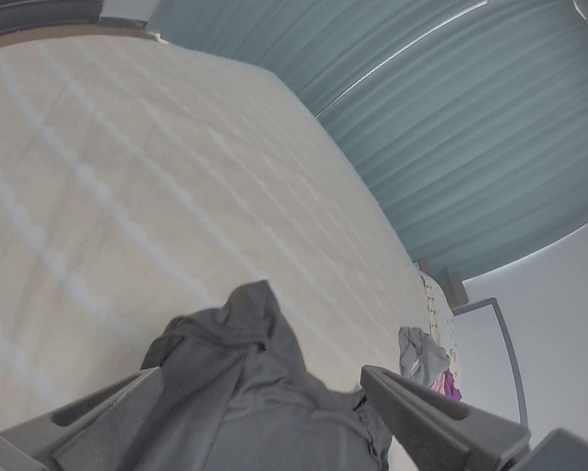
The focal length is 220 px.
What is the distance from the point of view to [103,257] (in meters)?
0.142

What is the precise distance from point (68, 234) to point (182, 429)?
19.4 cm

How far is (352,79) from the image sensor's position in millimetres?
1170

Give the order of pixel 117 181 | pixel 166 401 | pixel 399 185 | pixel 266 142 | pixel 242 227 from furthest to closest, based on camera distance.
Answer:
1. pixel 399 185
2. pixel 266 142
3. pixel 242 227
4. pixel 117 181
5. pixel 166 401

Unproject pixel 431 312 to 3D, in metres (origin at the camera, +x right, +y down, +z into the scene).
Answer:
(0.807, 0.409, 1.094)

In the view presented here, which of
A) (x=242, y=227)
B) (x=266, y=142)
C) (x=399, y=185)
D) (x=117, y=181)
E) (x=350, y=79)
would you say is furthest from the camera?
(x=399, y=185)

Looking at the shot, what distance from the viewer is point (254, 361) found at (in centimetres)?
19.8

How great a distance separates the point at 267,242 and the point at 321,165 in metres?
0.472

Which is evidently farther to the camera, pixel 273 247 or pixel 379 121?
pixel 379 121

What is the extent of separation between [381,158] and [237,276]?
141.0 cm

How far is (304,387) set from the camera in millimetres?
224

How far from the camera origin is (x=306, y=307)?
31.6 centimetres

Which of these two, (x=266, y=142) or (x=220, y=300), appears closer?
(x=220, y=300)

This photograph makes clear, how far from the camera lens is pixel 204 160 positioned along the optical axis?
0.298 meters

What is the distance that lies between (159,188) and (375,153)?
1418 mm

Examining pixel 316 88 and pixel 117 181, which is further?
pixel 316 88

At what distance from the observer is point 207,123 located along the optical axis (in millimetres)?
351

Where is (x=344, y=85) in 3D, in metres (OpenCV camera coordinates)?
(0.327, -0.917, 1.200)

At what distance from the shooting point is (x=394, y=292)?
0.700 metres

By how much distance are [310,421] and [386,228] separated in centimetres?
99.8

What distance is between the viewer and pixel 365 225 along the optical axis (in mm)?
765

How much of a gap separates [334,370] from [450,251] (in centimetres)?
170.6

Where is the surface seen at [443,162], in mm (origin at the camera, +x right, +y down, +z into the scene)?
(969, -490, 1249)
